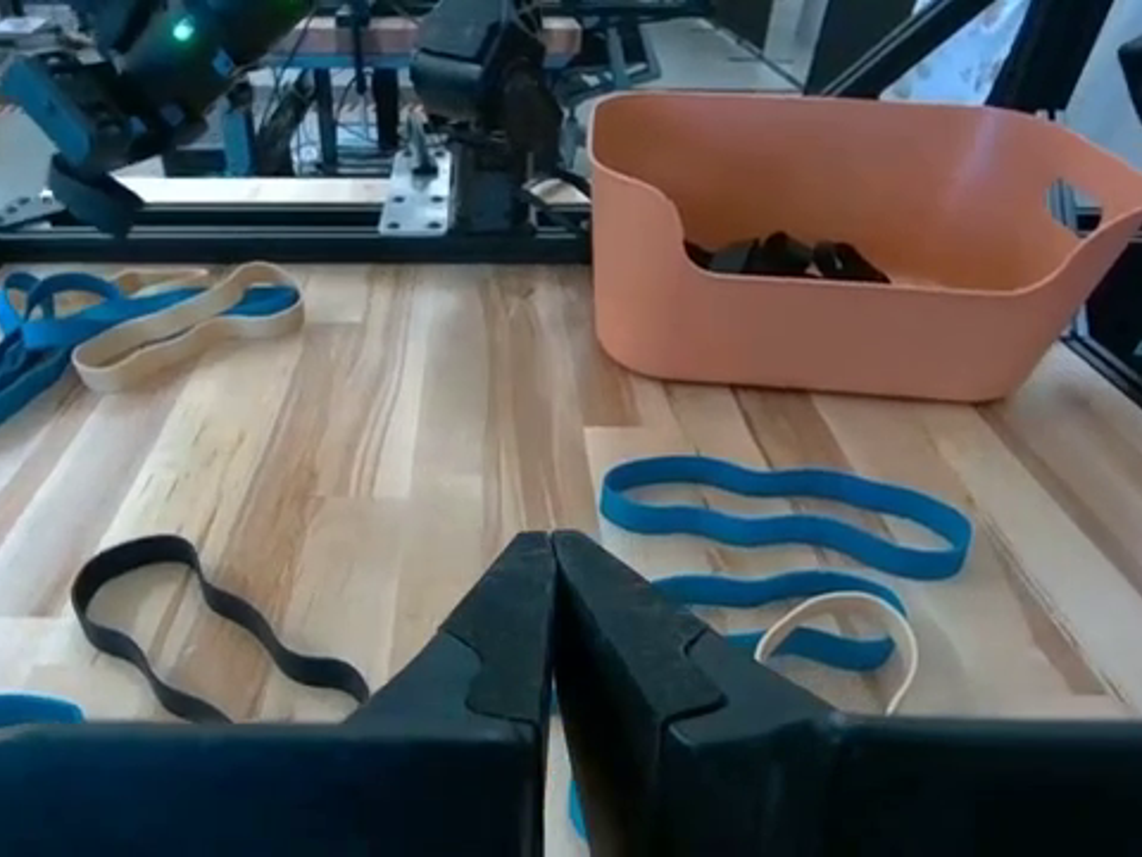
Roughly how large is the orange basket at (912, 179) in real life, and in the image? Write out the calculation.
True size: about 25.0 cm
Edge pixels: (594, 231), (1112, 263)
Size in the image = sqrt((1112 - 594)^2 + (263 - 231)^2) = 519 px
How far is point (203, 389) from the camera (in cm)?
43.8
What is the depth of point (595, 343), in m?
0.479
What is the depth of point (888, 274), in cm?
53.5
